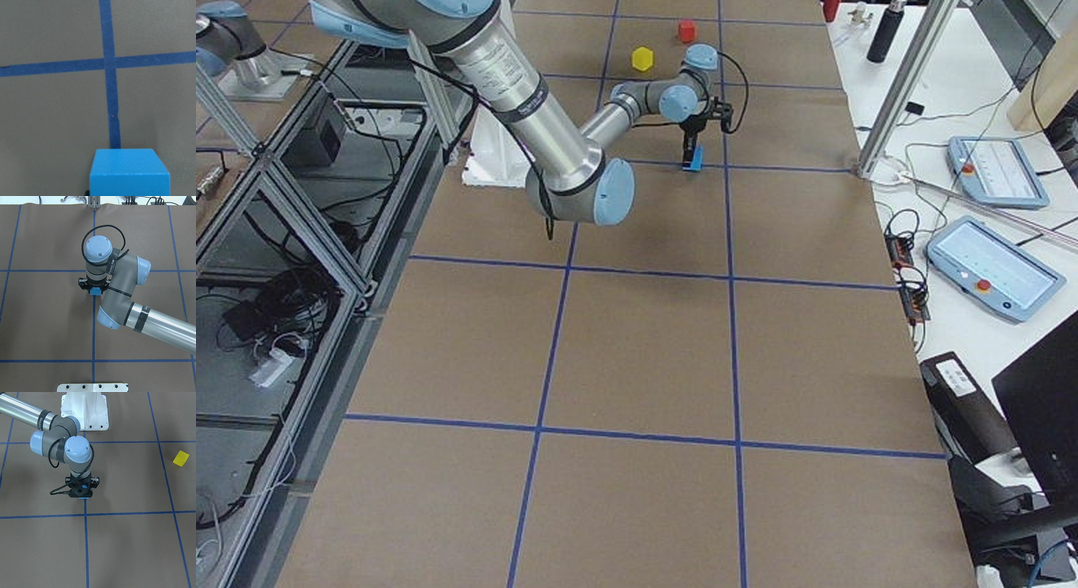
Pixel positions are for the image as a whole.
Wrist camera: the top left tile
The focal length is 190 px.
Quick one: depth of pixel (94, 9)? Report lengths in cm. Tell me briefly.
16.8 cm, roughly.

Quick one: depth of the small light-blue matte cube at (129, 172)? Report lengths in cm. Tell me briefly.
11.6 cm, roughly.

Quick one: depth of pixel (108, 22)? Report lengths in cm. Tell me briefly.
16.8 cm, roughly.

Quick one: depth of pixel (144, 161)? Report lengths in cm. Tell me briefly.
13.1 cm, roughly.

